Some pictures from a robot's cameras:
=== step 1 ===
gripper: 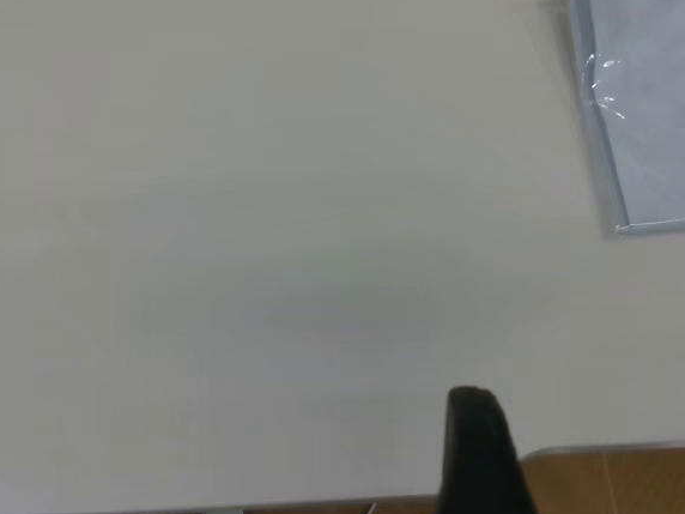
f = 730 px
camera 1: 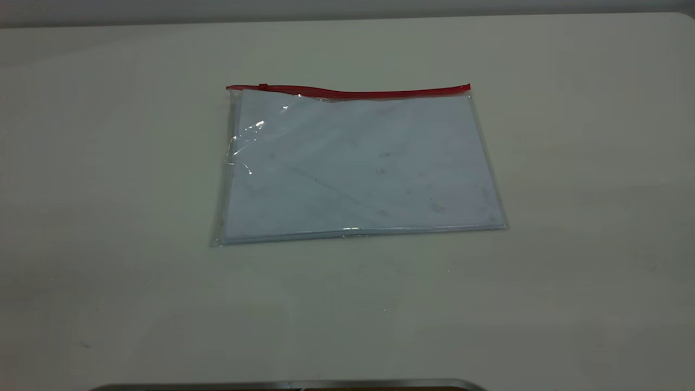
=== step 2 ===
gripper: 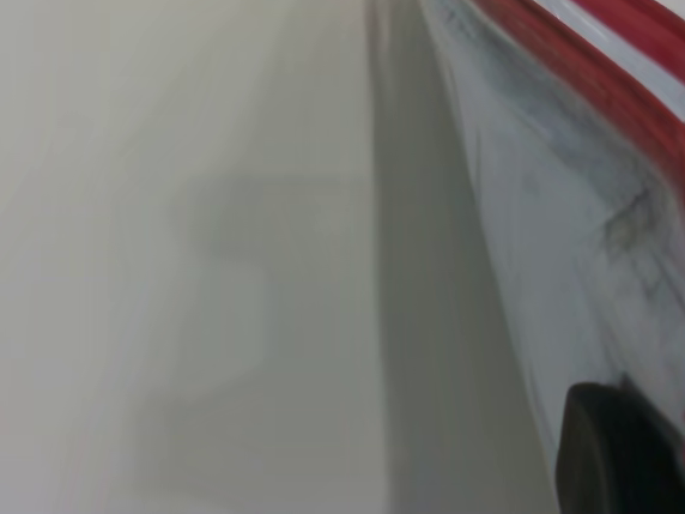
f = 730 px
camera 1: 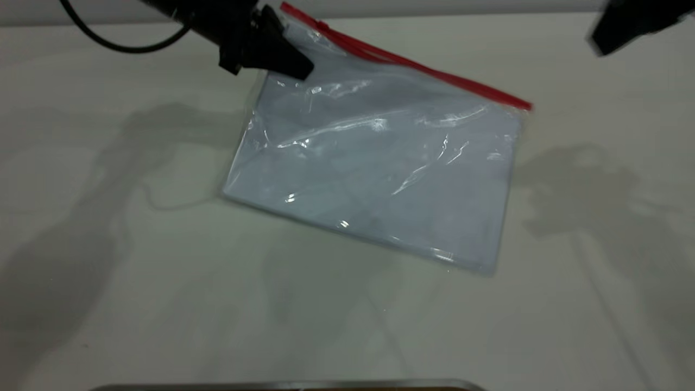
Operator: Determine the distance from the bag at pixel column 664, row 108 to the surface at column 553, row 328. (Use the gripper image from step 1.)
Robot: Estimated: 20.4cm.
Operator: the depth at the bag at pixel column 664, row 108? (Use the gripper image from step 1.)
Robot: About 56.5cm from the camera.
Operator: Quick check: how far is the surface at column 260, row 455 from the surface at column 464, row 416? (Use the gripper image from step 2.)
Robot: They're about 6.7cm apart.
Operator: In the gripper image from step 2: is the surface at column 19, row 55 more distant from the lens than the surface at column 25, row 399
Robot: yep
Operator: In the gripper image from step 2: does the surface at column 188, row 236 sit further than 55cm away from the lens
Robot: nope
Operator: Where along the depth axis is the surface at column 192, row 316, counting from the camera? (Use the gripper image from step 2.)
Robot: Around 25.3cm.
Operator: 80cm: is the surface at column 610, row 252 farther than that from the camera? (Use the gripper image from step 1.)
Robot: nope
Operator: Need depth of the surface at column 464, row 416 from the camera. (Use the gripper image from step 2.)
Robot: Maybe 24.1cm.
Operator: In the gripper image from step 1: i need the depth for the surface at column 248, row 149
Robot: It's roughly 56.5cm from the lens.
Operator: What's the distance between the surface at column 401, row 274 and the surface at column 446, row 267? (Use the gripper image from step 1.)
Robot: 3.2cm
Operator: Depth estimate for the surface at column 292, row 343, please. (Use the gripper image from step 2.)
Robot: Approximately 25.0cm.
